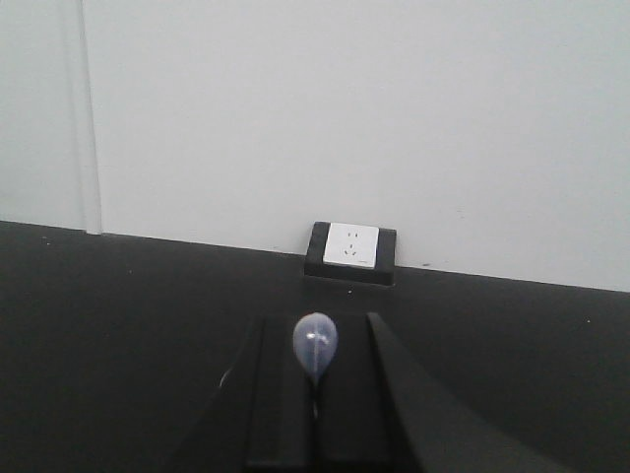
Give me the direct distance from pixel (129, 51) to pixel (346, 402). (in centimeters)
Close to 88.0 cm.
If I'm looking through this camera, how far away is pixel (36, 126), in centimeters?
Looks like 90.8 cm.
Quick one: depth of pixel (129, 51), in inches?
About 33.1 in from the camera.
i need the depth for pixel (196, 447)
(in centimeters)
Roughly 7.3 cm.
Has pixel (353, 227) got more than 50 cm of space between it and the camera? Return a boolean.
True
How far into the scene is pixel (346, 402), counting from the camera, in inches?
It's about 3.5 in away.
